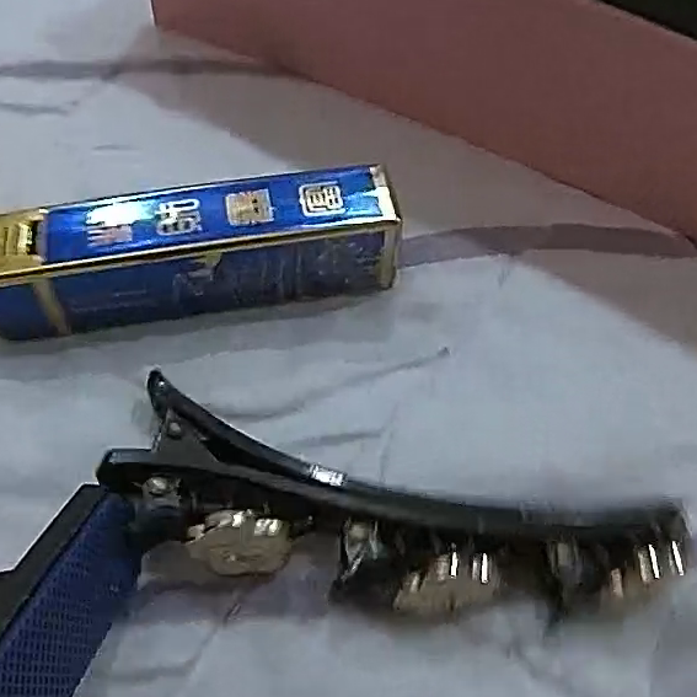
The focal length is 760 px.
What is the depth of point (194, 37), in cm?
17.8
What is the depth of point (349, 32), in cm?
16.0
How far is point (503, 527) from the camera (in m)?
0.103
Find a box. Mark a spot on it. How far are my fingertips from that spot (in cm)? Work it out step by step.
Where the fingertips would meet: pixel (456, 490), depth ~ 12.9 cm
Box: pixel (291, 235), depth ~ 12.3 cm
Ahead = object depth - fingertip depth = 12.3 - 12.9 = -0.6 cm
Right of the fingertips ~ -2.7 cm
Down from the fingertips ~ -4.4 cm
Total distance = sqrt(ahead**2 + right**2 + down**2) = sqrt((-0.6)**2 + (-2.7)**2 + (-4.4)**2) = 5.2 cm
